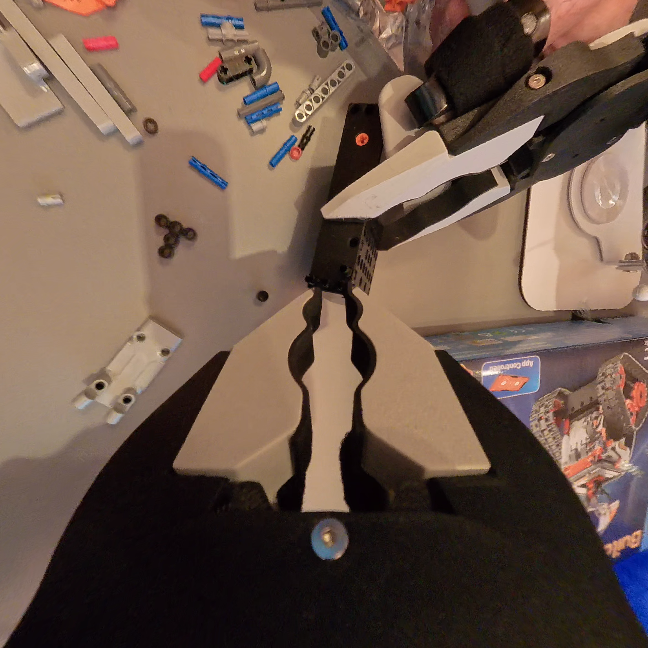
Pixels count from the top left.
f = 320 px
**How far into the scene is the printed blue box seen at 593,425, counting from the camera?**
The depth is 25.0 centimeters.

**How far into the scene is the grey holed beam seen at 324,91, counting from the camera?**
The depth is 20.6 centimeters.

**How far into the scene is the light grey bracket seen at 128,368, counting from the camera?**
The depth is 19.4 centimeters.

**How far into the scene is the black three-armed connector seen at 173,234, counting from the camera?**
The depth is 19.2 centimeters.

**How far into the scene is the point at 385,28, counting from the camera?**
The depth is 19.9 centimeters.

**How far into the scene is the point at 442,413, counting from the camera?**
The depth is 7.5 centimeters.

